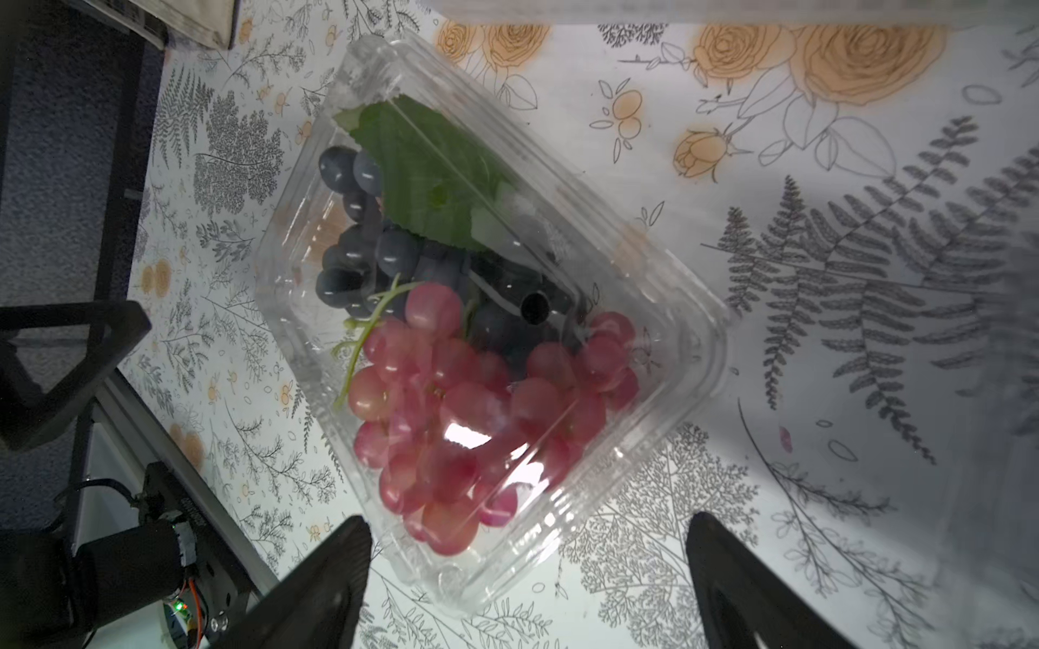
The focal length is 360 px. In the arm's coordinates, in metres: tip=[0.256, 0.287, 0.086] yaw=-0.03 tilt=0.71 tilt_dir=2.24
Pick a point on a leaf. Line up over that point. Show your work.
Leaf: pixel (863, 156)
Going straight down, the gripper lands at: (607, 460)
Offset right in the image: about 0.089 m
Offset up in the image: about 0.106 m
Image right, in the arm's axes = (cos(yaw), sin(yaw)) = (cos(-0.03), sin(-0.03)) = (1.000, -0.030)
Image up, in the arm's axes = (-sin(yaw), cos(yaw)) = (0.030, 1.000)
Move = offset right * image right + offset up * image up = 0.089 * (1.000, -0.030) + 0.106 * (0.030, 1.000) = (0.092, 0.103) m
New position = tip + move = (0.256, 0.287) + (0.092, 0.103) = (0.348, 0.390) m
Distance to move = sqrt(0.092^2 + 0.103^2) = 0.138 m
Lined up already (within 0.02 m)? 0.138 >= 0.02, so no
